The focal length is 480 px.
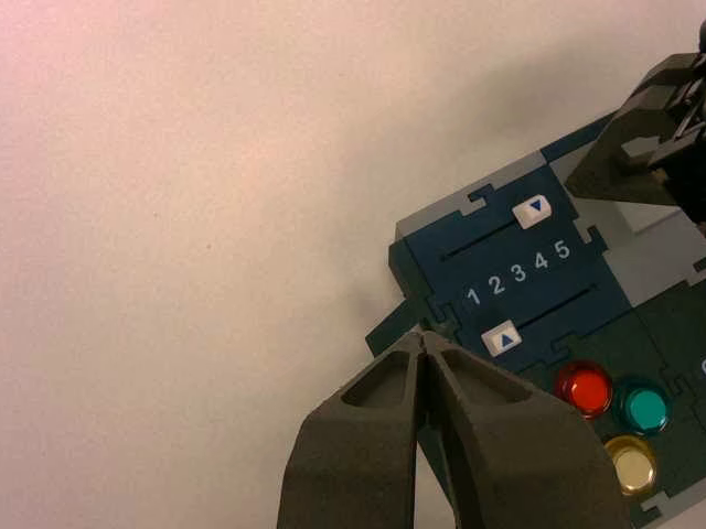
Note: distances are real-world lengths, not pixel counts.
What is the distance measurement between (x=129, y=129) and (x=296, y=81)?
138 millimetres

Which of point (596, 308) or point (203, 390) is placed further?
point (203, 390)

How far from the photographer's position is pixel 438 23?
0.389 meters

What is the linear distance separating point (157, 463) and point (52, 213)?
20.8cm

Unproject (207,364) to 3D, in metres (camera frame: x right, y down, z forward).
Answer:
(-0.106, 0.074, 0.361)

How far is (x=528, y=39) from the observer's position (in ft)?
1.253

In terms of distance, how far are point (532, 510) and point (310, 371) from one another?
0.296 m

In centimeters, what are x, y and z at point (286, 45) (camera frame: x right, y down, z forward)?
(-5.4, -17.9, 39.6)

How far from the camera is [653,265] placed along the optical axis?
267 mm

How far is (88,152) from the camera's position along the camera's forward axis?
0.393m

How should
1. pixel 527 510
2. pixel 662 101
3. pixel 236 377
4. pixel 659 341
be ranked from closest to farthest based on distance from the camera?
pixel 527 510 < pixel 662 101 < pixel 659 341 < pixel 236 377

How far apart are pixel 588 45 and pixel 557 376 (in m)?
0.282

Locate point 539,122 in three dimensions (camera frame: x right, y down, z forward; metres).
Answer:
(0.149, -0.113, 0.371)

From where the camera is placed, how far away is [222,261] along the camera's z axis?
1.220ft

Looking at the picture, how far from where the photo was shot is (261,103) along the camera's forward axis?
0.389m

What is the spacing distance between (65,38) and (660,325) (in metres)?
0.492

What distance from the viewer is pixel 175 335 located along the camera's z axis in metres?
0.366

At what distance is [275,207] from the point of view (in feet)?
1.232

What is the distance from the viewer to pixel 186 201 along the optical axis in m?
0.381

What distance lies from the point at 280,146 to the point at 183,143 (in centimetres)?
7.7

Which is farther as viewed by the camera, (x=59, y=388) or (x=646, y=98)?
(x=59, y=388)

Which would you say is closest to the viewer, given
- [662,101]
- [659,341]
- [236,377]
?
[662,101]
